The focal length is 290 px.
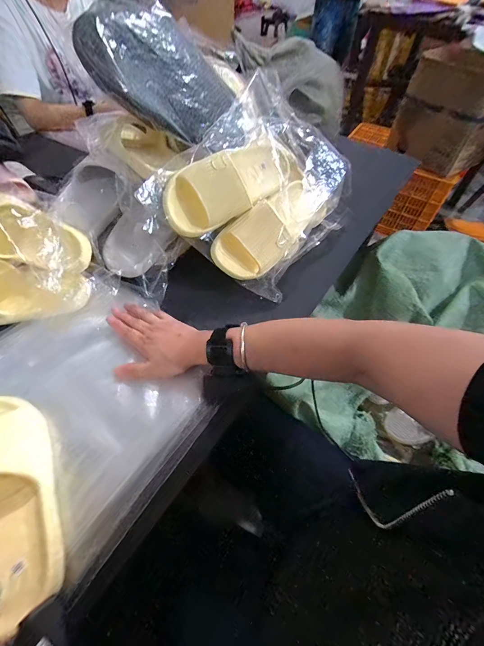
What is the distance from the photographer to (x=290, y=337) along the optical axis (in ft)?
1.117

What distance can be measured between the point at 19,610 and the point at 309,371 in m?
0.358

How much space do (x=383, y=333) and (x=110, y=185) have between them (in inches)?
19.58

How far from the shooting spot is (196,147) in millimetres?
474

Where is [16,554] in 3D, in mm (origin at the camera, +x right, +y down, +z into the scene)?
(-229, 235, 294)

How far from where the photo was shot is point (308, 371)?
1.148ft

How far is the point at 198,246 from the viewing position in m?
0.476

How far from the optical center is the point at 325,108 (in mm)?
1032

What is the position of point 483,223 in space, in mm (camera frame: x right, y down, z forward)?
(1693, -697, 2028)

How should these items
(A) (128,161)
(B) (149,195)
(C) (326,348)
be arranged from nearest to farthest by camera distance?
1. (C) (326,348)
2. (B) (149,195)
3. (A) (128,161)

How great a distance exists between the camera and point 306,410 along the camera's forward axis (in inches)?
23.77

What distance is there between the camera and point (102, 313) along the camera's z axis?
0.470 metres

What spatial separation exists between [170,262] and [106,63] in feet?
0.964

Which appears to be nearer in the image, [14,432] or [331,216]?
[14,432]

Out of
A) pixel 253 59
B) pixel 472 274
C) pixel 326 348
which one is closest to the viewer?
pixel 326 348

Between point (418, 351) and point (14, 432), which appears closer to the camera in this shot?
point (418, 351)

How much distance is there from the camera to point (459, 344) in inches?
10.44

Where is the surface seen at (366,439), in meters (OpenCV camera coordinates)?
(0.261, 0.245, 0.608)

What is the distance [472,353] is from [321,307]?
556 mm

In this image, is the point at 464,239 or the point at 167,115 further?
the point at 464,239

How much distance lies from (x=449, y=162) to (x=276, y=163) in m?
1.519

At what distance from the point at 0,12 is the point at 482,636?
1.503 m

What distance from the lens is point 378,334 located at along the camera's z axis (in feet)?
0.979
